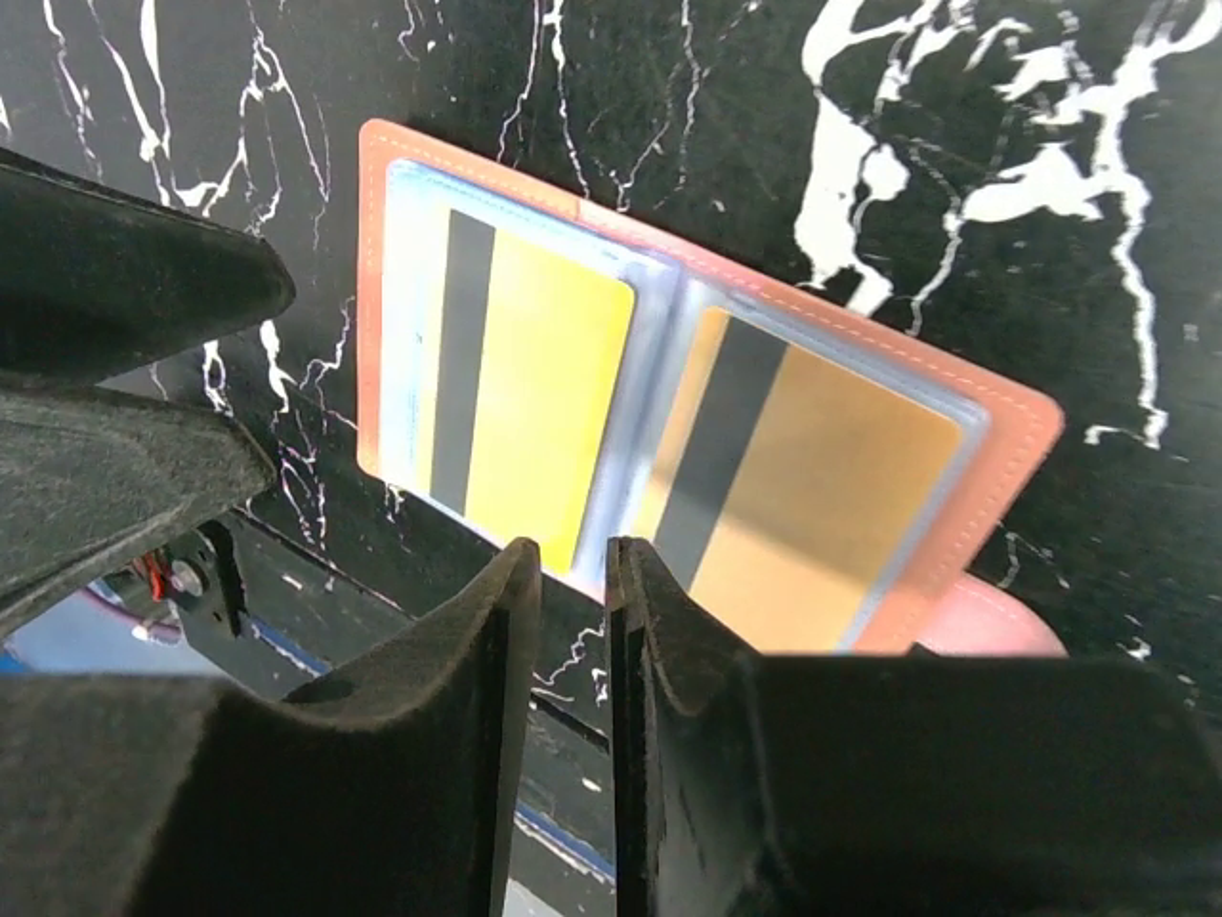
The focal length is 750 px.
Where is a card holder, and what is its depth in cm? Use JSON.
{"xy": [579, 381], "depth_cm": 17.1}
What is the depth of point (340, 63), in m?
0.176
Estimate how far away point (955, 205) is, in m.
0.124
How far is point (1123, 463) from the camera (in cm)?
12.9
